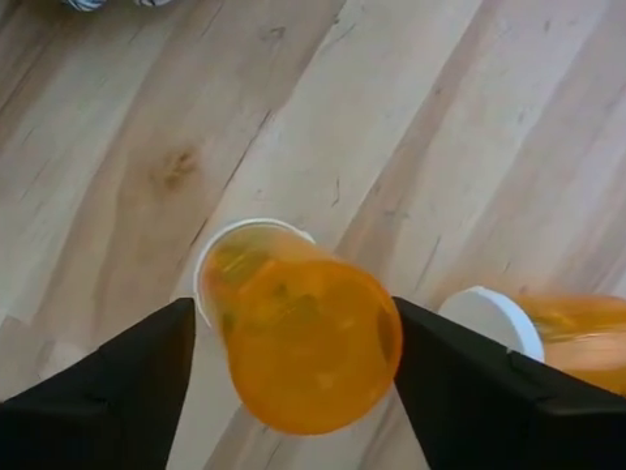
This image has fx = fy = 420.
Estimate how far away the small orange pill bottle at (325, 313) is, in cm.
8.9
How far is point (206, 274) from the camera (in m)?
0.141
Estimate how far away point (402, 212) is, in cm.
16.2
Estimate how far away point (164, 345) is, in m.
0.080
